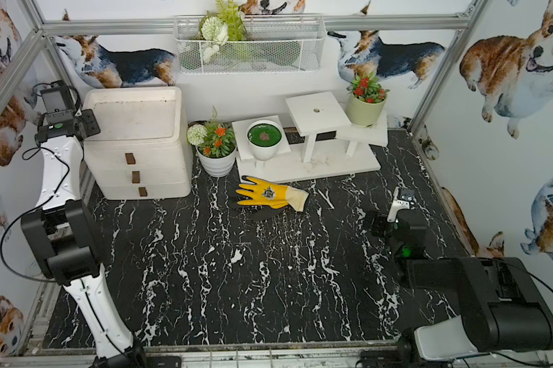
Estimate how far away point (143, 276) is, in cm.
90.2
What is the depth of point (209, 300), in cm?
86.0
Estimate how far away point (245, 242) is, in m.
0.968
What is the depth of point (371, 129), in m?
1.025
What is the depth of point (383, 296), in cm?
86.2
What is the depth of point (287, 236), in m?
0.974
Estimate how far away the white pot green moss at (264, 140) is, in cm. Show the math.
Real span: about 11.6 cm
Opposite edges: (264, 119), (264, 160)
Apparent span = 160 - 119 = 41 px
Focal length: about 340 px
Depth = focal length * real span / apparent span = 340 * 11.6 / 41 = 96.2 cm
